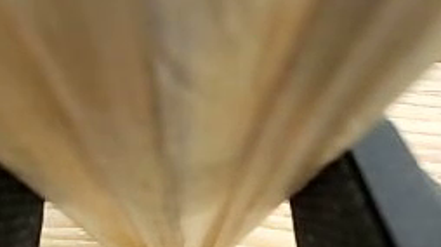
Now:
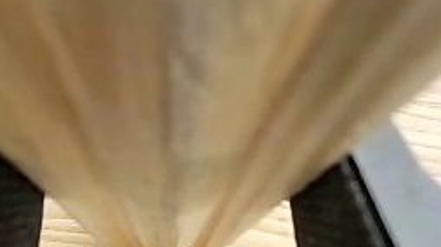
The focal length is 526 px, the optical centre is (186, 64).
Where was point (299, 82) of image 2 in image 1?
moved
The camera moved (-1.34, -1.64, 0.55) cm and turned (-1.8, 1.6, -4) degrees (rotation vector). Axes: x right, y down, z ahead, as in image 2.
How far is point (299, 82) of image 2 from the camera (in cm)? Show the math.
Match in image 1: it moved, so can't triangulate
Estimated depth ≈ 5.8 cm
